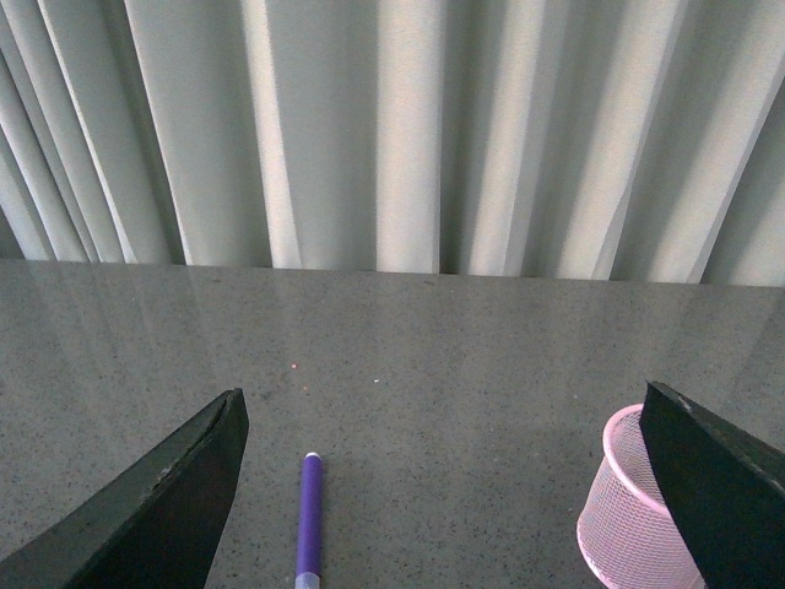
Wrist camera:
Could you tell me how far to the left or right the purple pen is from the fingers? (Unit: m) Left by 0.066 m.
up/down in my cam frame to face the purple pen Down.
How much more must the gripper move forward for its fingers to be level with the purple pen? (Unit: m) ~0.133 m.
